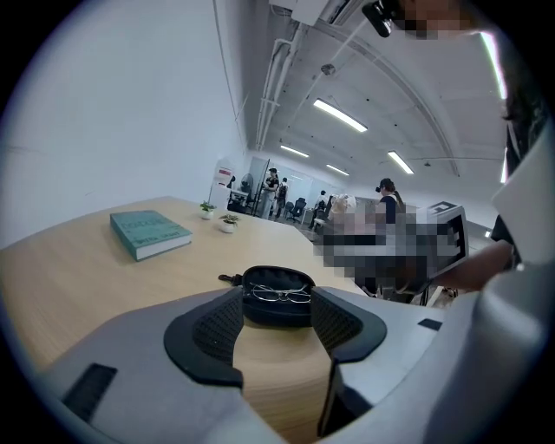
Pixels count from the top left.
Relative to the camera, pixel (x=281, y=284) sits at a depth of 0.28 m.
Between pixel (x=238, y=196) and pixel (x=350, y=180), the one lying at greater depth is pixel (x=350, y=180).
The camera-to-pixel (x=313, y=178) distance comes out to 5.07 m.
